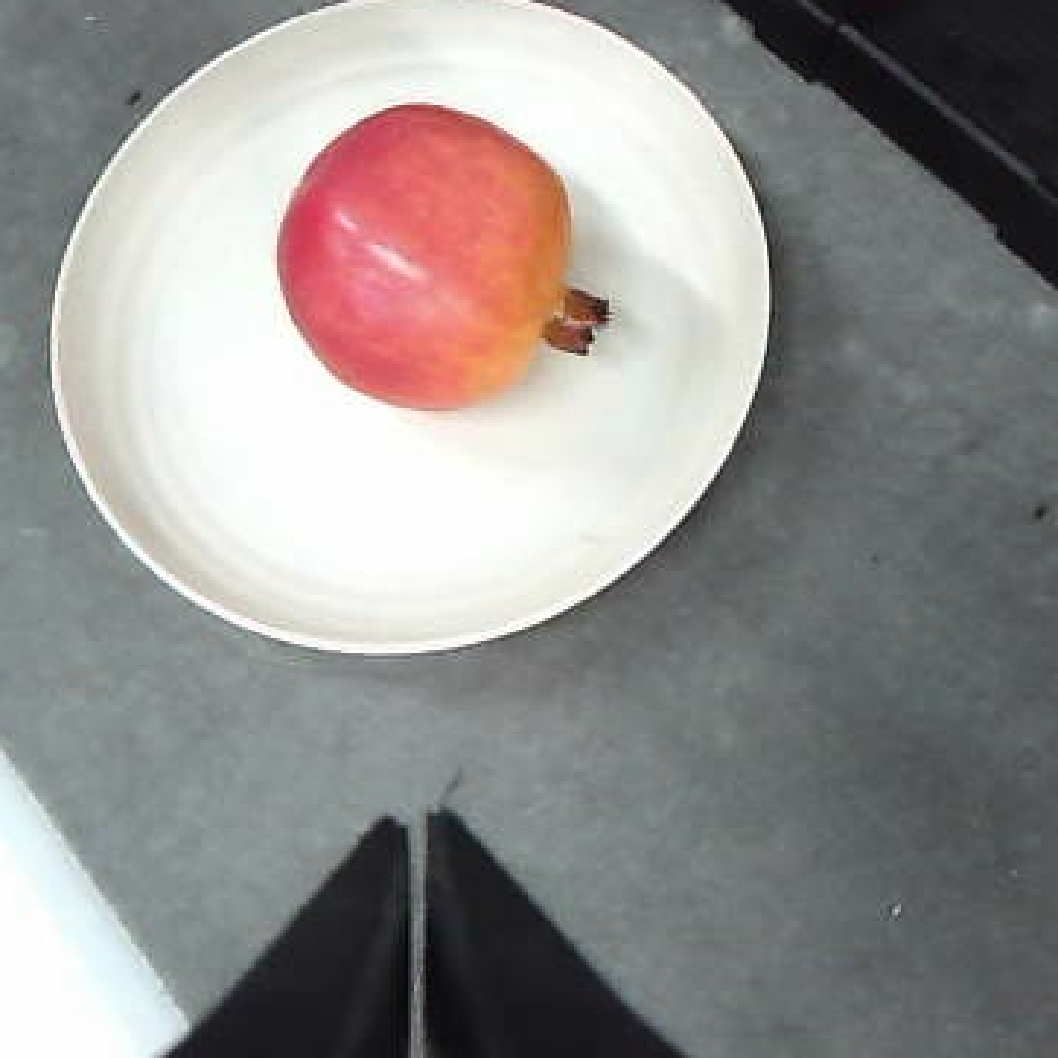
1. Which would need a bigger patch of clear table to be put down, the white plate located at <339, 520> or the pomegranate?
The white plate
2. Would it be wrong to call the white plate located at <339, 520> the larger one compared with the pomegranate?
No
